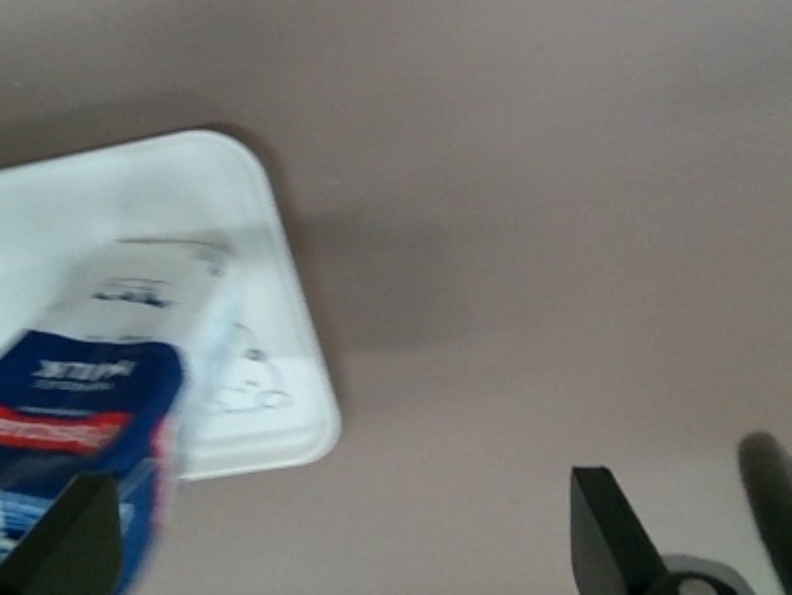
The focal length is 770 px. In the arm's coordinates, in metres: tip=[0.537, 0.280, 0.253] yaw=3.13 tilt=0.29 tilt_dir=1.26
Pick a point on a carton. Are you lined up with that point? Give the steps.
Carton: pixel (36, 437)
Spot straight below the gripper: (412, 131)
Offset right in the image: about -0.121 m
Offset up in the image: about -0.059 m
Image right, in the arm's axes = (cos(yaw), sin(yaw)) = (cos(3.13), sin(3.13)) = (-1.000, 0.012)
Image up, in the arm's axes = (-sin(yaw), cos(yaw)) = (-0.012, -1.000)
Move = offset right * image right + offset up * image up = -0.121 * (-1.000, 0.012) + (-0.059) * (-0.012, -1.000) = (0.122, 0.058) m
Goal = tip + move = (0.537, 0.280) + (0.122, 0.058) = (0.659, 0.338) m
Distance to move = sqrt(0.122^2 + 0.058^2) = 0.135 m
Lined up (within 0.02 m)? 0.135 >= 0.02, so no
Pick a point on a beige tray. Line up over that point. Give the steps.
Beige tray: pixel (56, 240)
Spot straight below the gripper: (412, 131)
Offset right in the image: about -0.198 m
Offset up in the image: about -0.064 m
Image right, in the arm's axes = (cos(yaw), sin(yaw)) = (cos(3.13), sin(3.13)) = (-1.000, 0.012)
Image up, in the arm's axes = (-sin(yaw), cos(yaw)) = (-0.012, -1.000)
Move = offset right * image right + offset up * image up = -0.198 * (-1.000, 0.012) + (-0.064) * (-0.012, -1.000) = (0.199, 0.062) m
Goal = tip + move = (0.537, 0.280) + (0.199, 0.062) = (0.736, 0.342) m
Distance to move = sqrt(0.199^2 + 0.062^2) = 0.208 m
Lined up before the move (within 0.02 m)? 0.208 >= 0.02, so no
